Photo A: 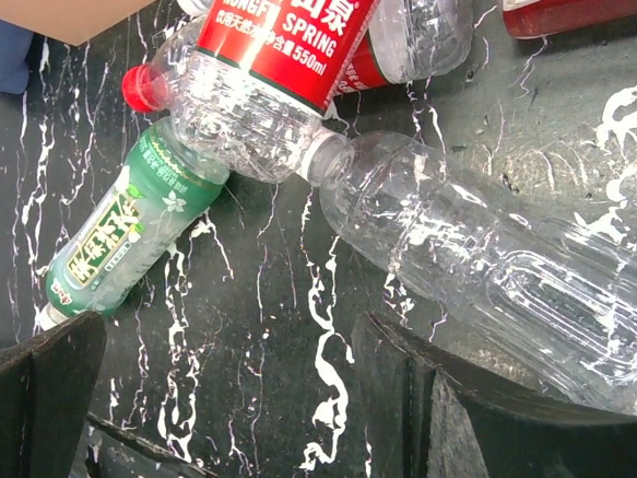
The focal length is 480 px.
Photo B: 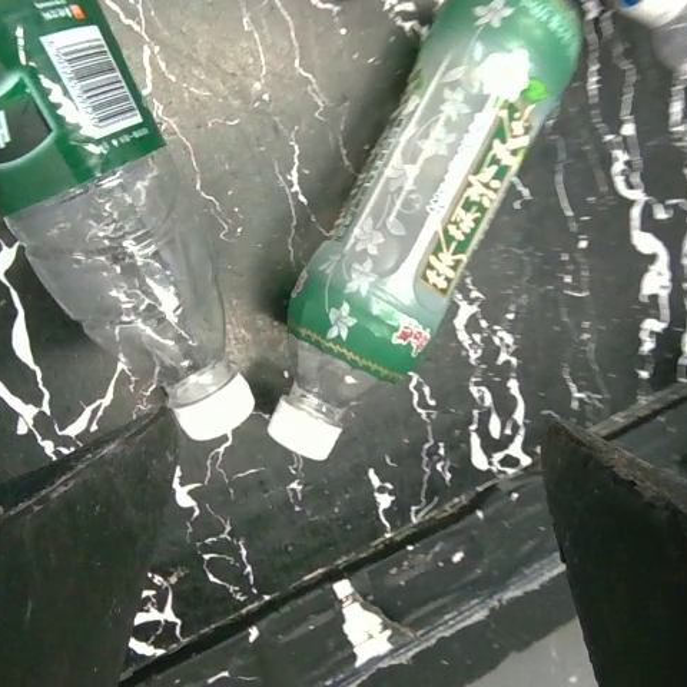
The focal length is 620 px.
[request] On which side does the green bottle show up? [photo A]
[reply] left
